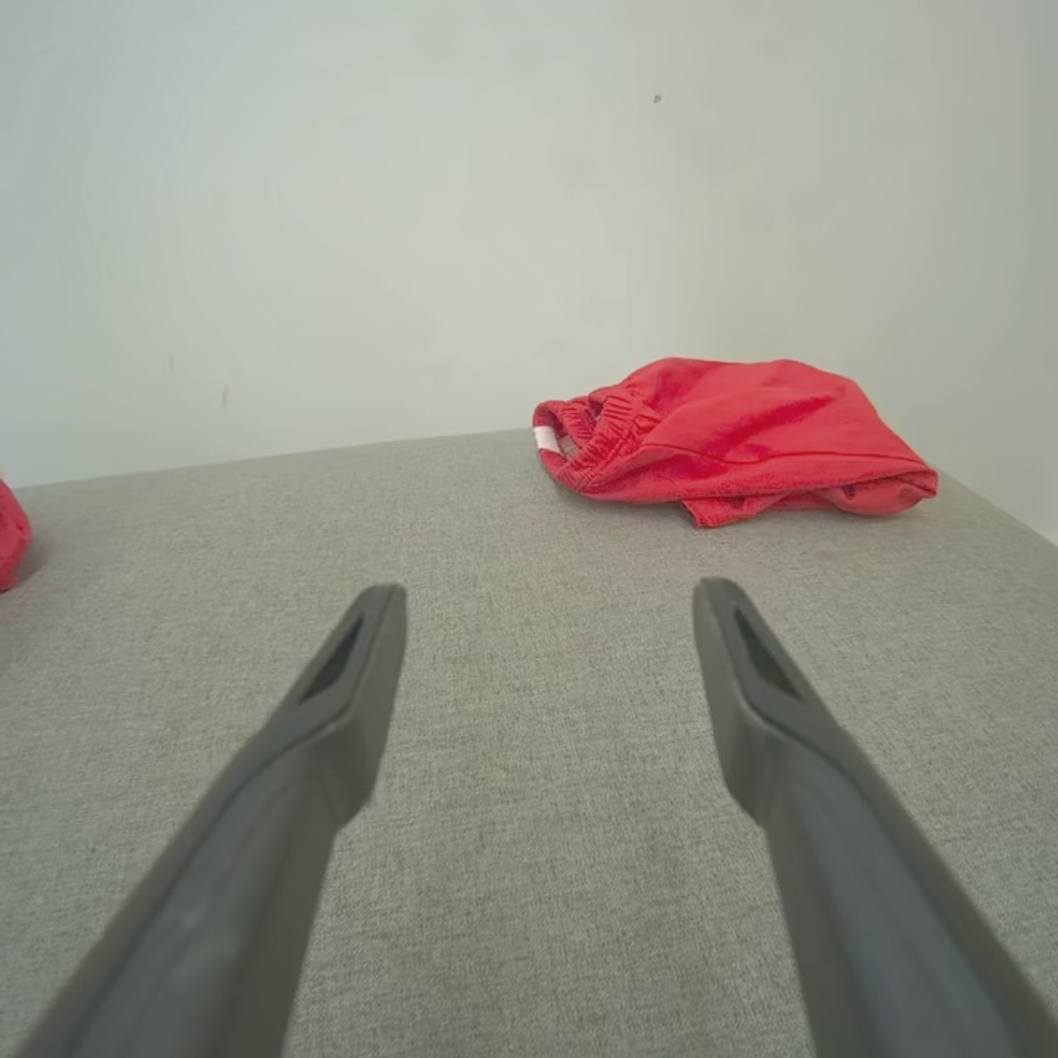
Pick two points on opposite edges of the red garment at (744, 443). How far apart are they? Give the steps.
True span ~ 19.9 cm
Edge pixels: (538, 443), (904, 443)
Span in pixels = 904 - 538 = 366 px
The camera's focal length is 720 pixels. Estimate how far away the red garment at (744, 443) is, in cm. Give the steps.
Depth = focal length * true span / span in pixels = 720 * 19.9 / 366 = 39.1 cm
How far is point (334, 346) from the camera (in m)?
0.609
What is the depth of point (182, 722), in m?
0.249
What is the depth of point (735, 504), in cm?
35.5
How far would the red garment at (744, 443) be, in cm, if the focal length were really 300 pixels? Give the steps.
Depth = focal length * true span / span in pixels = 300 * 19.9 / 366 = 16.3 cm
